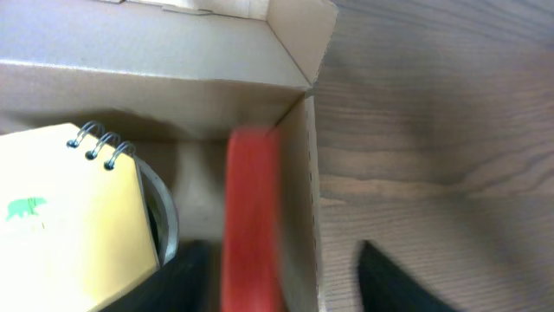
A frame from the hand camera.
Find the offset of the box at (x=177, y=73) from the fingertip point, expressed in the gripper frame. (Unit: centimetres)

left: 4.4, up: 5.1, forward: 5.7

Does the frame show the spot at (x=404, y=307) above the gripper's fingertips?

no

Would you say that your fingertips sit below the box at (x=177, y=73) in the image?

yes

